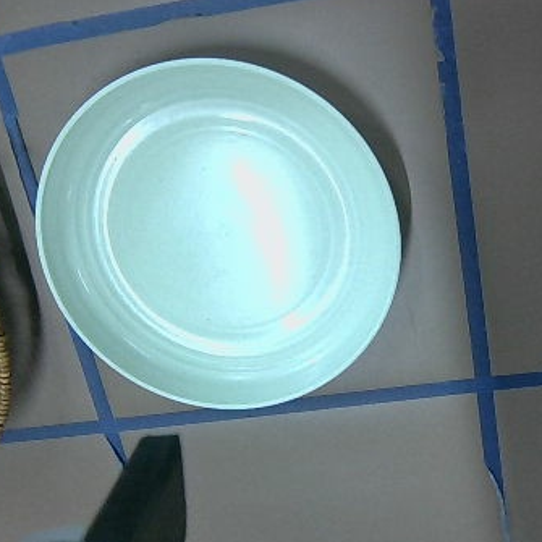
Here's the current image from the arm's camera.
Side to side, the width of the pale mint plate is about 19.6 centimetres.
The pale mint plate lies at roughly 41.9 centimetres from the camera.
